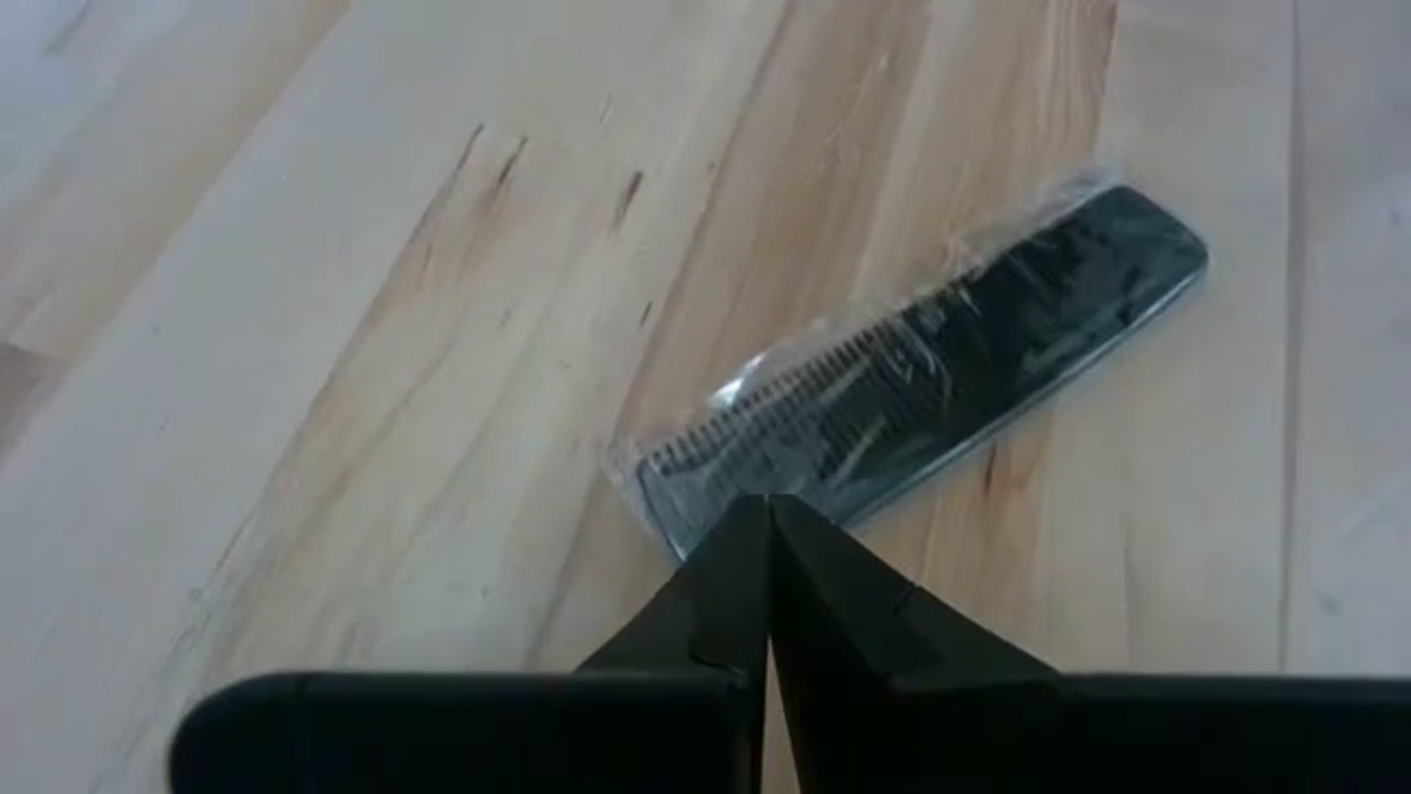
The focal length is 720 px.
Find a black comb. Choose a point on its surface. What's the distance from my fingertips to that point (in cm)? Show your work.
Where the fingertips would meet: at (776, 529), depth: about 11.0 cm
Black comb: at (854, 422), depth: about 13.0 cm
Forward = object depth - fingertip depth = 13.0 - 11.0 = 2.0 cm
Right of the fingertips: about 1.6 cm
Down from the fingertips: about -1.6 cm
Distance = sqrt(forward^2 + right^2 + down^2) = sqrt(2.0^2 + 1.6^2 + (-1.6)^2) = 3.0 cm
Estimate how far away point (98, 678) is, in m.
0.111
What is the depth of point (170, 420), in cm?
12.7
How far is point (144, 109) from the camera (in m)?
0.154
